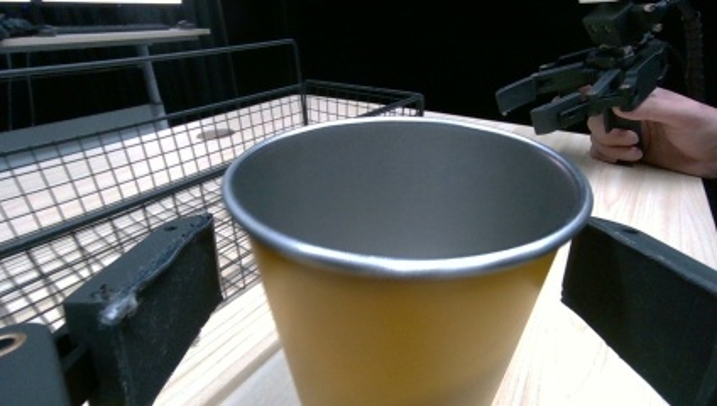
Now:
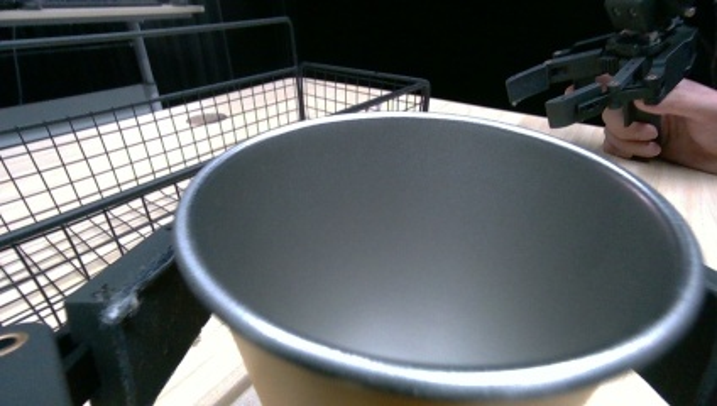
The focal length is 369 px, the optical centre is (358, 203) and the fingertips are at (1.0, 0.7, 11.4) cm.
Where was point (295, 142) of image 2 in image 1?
[302, 143]
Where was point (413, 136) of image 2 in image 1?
[401, 136]
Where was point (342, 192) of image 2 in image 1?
[342, 183]
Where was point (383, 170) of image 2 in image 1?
[376, 164]
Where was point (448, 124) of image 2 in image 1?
[429, 126]
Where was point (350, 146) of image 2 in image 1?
[349, 144]
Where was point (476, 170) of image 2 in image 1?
[453, 162]
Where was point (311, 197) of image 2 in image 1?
[316, 186]
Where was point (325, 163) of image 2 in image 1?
[328, 158]
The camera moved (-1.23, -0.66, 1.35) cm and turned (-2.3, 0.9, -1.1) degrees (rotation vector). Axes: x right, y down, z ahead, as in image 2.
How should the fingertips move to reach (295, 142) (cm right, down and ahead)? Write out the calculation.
Same point in image 1: (302, 143)
Lens distortion: small
Corrected for the turn = (302, 143) rotated by (2.3, -0.9, 1.1) degrees = (297, 126)
Shift in y = 126 − 142 = -16 px
Pixels from centre = 126 − 203 = -77 px
Depth = (focal length × move down − pixels from centre × move ahead) ÷ shift = (369 × (-0.66) − (-77) × 1.35) ÷ (-16) = (-243.54 − (-103.95)) ÷ (-16) = -139.59 ÷ (-16) = 8.7 cm
Right of the camera = (x − centre x) × depth ÷ focal length = (295 − 358) × 8.7 ÷ 369 = -1.5 cm
Down from the camera = (y − centre y) × depth ÷ focal length = (142 − 203) × 8.7 ÷ 369 = -1.4 cm
Offset = (right, down, depth) − fingertips = (-1.5, -1.4, 8.7) − (1.0, 0.7, 11.4) = (-2.5, -2.1, -2.7) cm
Between the fingers? no
